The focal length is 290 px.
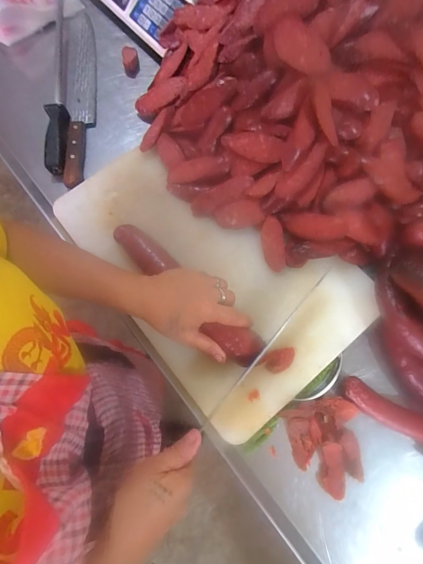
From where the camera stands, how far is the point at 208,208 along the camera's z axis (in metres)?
0.440

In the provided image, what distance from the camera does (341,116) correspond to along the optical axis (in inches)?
15.25

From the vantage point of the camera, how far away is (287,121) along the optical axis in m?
0.391

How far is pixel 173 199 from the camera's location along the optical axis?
1.497 feet

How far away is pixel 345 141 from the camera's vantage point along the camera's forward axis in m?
0.403

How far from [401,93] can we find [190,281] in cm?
38.3

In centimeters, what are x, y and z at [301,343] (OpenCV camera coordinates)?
(12.0, 8.2, 39.5)

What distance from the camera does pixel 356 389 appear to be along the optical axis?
14.76 inches

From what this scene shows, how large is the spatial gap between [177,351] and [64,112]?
1.460ft

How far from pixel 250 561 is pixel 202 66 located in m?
1.485

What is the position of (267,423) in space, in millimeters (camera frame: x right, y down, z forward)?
(72, 181, 377)

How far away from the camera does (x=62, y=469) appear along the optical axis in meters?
0.231

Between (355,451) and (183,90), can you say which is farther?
(183,90)

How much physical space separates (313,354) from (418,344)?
0.121 meters

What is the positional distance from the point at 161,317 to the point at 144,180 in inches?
9.55

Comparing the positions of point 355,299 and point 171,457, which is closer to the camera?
point 171,457

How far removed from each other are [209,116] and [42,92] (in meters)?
0.343

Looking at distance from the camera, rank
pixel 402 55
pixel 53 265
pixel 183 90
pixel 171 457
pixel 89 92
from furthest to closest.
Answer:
pixel 89 92 → pixel 183 90 → pixel 402 55 → pixel 53 265 → pixel 171 457

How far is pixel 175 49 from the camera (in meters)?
0.498

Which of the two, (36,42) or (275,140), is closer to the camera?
(275,140)

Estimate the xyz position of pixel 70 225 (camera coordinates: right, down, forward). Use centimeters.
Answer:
(-21.4, -8.5, 43.5)

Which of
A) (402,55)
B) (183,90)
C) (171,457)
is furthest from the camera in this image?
(183,90)

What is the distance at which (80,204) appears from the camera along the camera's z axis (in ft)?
1.473
